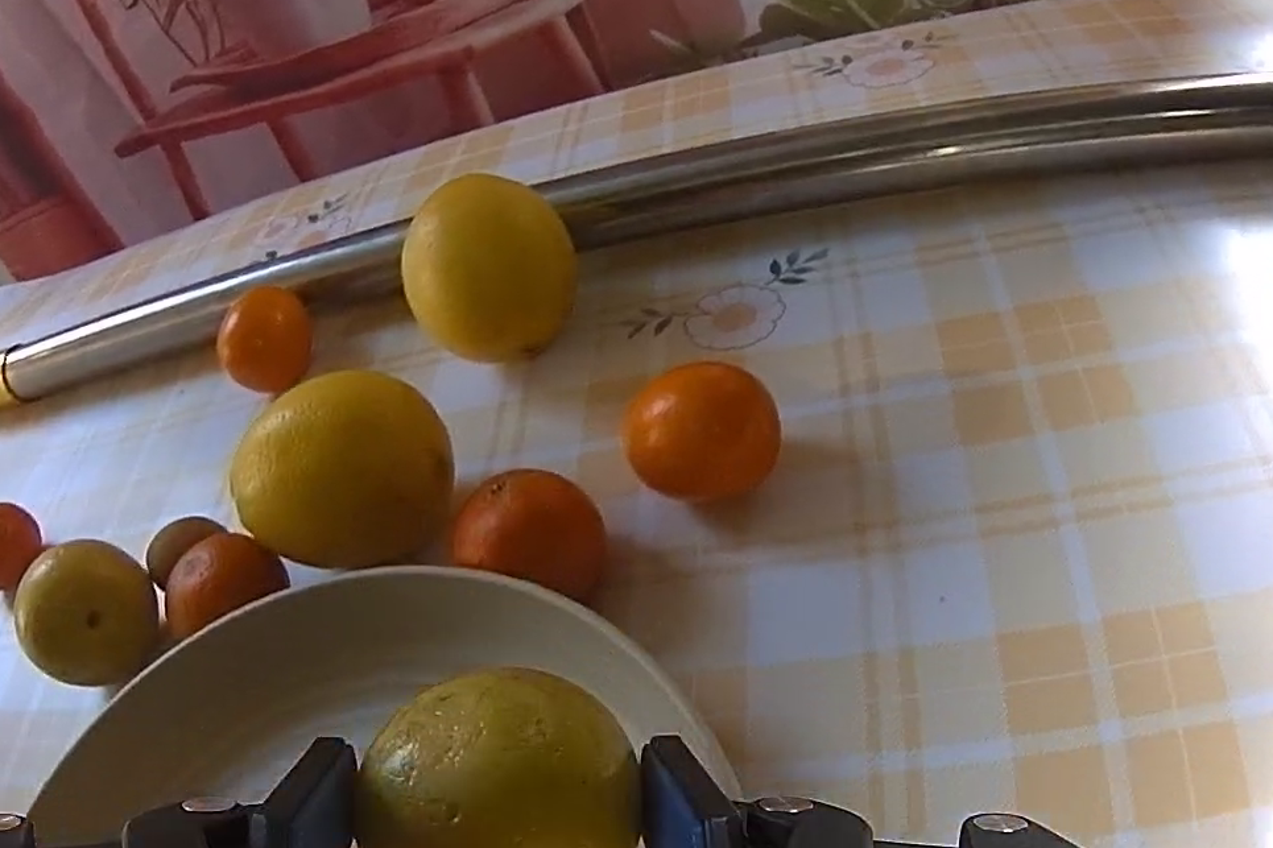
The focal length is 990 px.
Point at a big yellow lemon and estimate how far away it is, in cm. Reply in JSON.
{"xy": [342, 474], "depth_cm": 24.9}
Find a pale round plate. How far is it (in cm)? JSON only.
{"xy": [319, 658], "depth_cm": 24.6}
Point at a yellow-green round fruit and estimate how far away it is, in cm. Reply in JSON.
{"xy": [495, 795], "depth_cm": 12.3}
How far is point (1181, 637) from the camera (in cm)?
17.0
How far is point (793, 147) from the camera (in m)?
0.290
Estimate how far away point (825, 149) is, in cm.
28.6
